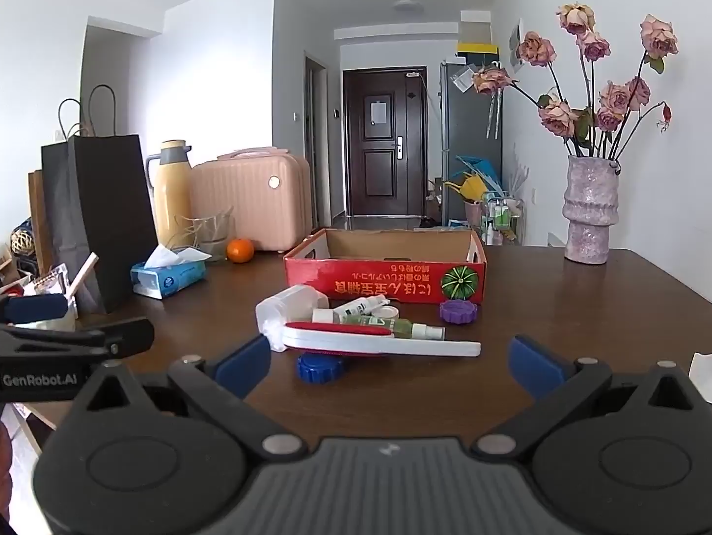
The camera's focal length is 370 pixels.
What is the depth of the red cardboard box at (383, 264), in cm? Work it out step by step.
Real size ≈ 32.2 cm
Edge pixels: (284, 264), (485, 266)
Size in the image = sqrt((485 - 284)^2 + (266 - 264)^2) = 201 px
Distance = focal length * real size / size in the image = 370 * 32.2 / 201 = 59.3 cm
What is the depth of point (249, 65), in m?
2.749
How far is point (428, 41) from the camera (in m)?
4.441
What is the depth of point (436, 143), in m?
4.887
